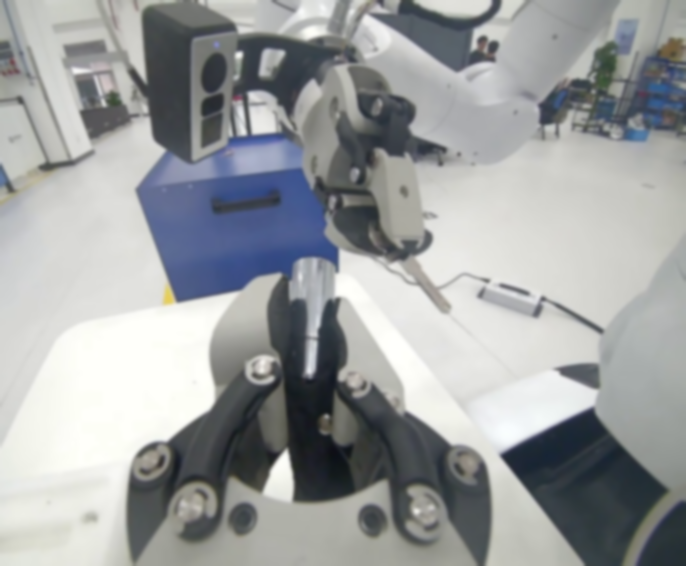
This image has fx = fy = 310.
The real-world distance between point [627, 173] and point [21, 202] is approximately 7.25 meters.
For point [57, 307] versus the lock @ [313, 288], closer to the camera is the lock @ [313, 288].
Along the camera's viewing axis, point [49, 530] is 0.22 meters out.
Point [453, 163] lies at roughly 4.14 meters from the camera.
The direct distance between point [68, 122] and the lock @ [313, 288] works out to 6.66 meters.
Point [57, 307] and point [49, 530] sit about 1.87 meters from each other.
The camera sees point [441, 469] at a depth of 0.07 meters.
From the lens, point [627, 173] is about 3.80 meters away.
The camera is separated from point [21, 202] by 3.19 meters.
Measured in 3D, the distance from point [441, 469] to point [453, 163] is 4.57 meters.
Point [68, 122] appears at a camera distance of 4.41 meters.
